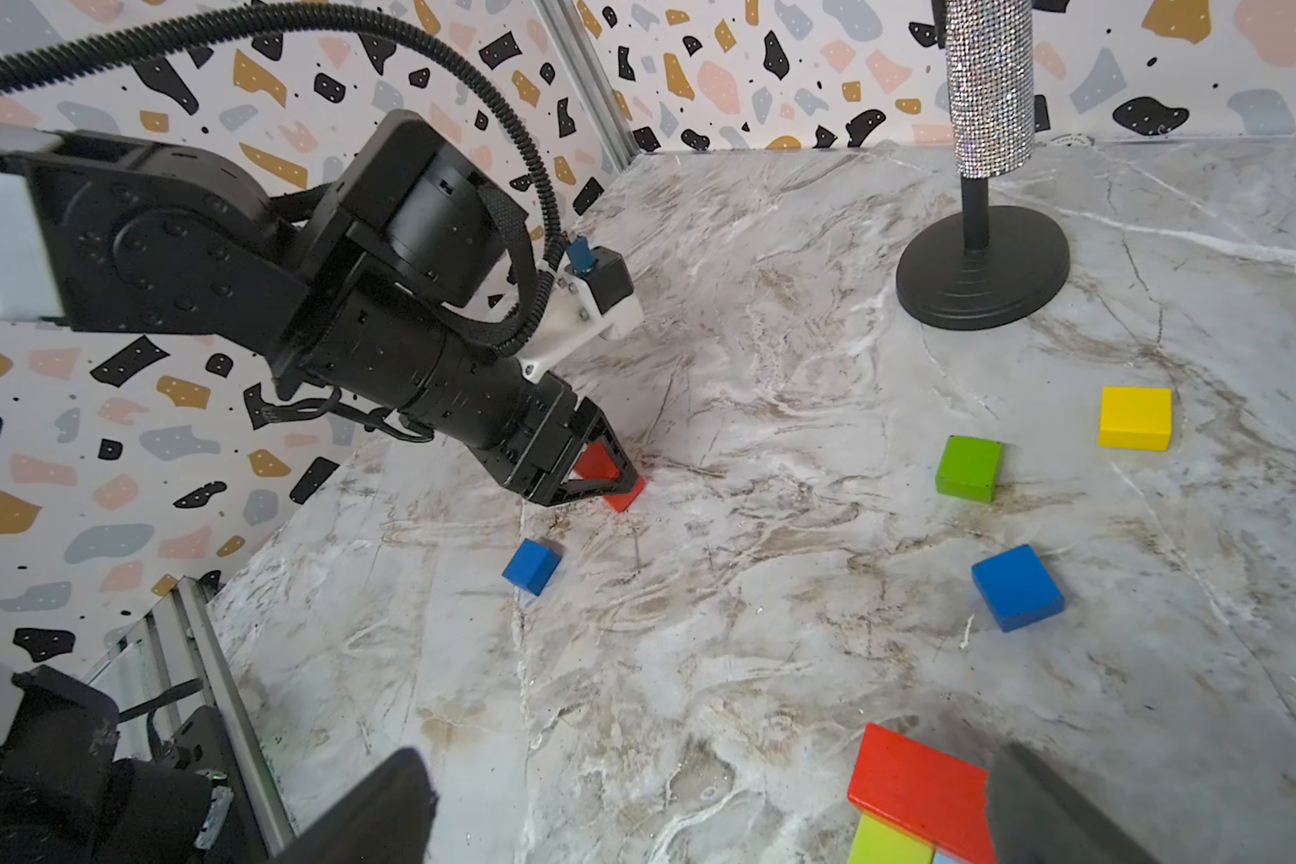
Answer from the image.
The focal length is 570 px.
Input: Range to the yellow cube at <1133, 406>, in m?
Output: Roughly 0.303 m.
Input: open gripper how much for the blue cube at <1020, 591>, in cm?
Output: Roughly 3.2 cm.
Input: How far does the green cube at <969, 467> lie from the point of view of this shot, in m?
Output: Roughly 0.320 m.
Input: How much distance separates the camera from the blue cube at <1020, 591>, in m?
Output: Roughly 0.273 m.
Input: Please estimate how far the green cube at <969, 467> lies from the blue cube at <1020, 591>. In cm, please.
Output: Roughly 7.2 cm.
